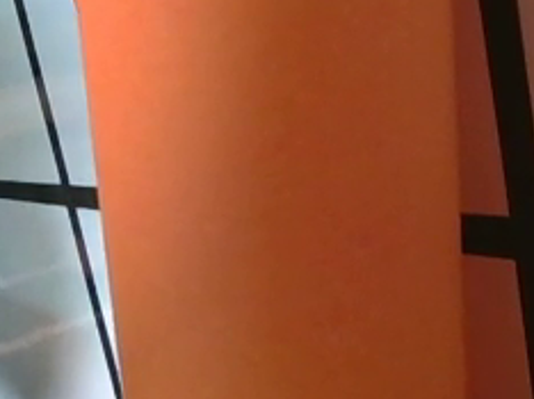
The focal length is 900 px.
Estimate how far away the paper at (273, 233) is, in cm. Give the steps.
True span ≈ 2.3 cm
Edge pixels: (106, 239), (457, 228)
Span in the image = √((457 − 106)² + (239 − 228)²) = 351 px
Distance = focal length × true span ÷ span in the image = 900 × 2.3 ÷ 351 = 5.9 cm
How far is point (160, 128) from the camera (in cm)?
5.7
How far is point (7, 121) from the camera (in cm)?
16.9
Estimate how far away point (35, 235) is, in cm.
17.7
